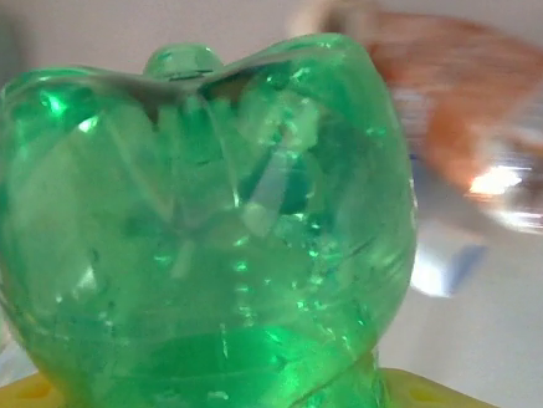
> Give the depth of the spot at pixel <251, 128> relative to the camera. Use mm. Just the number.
76
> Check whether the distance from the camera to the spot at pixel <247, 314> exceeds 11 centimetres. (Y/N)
N.
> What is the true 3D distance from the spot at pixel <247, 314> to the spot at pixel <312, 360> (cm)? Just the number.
1.2
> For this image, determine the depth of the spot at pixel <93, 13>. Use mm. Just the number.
449
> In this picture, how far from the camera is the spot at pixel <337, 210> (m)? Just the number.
0.077
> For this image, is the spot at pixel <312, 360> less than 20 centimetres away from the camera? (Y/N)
Y.
